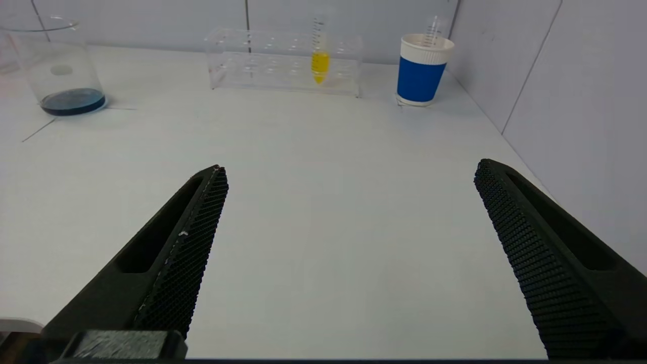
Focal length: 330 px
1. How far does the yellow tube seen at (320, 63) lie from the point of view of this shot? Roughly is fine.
Approximately 502 millimeters
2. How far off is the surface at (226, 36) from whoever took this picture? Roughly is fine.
Approximately 540 millimeters
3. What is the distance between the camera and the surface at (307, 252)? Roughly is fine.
Approximately 272 millimeters
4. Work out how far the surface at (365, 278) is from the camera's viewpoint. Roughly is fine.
Approximately 256 millimeters
